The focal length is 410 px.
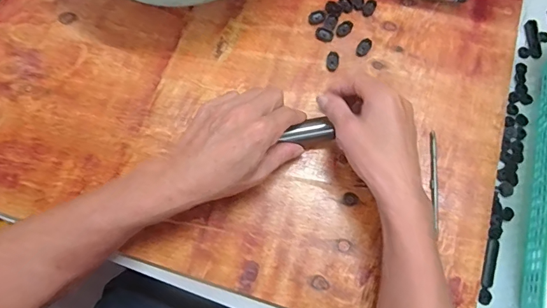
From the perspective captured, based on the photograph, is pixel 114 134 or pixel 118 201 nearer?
pixel 118 201

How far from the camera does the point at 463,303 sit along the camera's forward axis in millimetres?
401

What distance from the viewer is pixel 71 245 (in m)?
0.35

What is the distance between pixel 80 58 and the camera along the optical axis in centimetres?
47.6

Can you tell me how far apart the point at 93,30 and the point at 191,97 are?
0.15 m

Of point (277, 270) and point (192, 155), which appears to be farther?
point (277, 270)

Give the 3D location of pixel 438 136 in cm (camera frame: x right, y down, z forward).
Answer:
(18.5, -1.9, 44.6)

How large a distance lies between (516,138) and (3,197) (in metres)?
0.56

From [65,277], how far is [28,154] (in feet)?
0.53

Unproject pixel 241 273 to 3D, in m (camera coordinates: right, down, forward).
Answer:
(-0.030, 0.117, 0.412)

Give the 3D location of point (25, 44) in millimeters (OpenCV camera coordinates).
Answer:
(-282, -125, 479)

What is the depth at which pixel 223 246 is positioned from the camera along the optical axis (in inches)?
16.59

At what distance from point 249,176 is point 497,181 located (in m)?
0.28

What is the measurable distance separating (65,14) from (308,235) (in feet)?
1.25

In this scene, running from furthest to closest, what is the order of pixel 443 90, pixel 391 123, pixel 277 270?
pixel 443 90 → pixel 277 270 → pixel 391 123

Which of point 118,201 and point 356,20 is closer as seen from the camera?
point 118,201

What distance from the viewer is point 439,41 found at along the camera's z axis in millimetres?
475

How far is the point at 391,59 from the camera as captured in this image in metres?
0.47

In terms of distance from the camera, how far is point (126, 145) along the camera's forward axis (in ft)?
1.47

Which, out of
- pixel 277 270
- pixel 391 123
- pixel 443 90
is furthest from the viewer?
pixel 443 90

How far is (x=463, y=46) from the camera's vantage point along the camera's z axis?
472 millimetres

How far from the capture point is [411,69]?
0.47m

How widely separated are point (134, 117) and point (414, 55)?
329mm
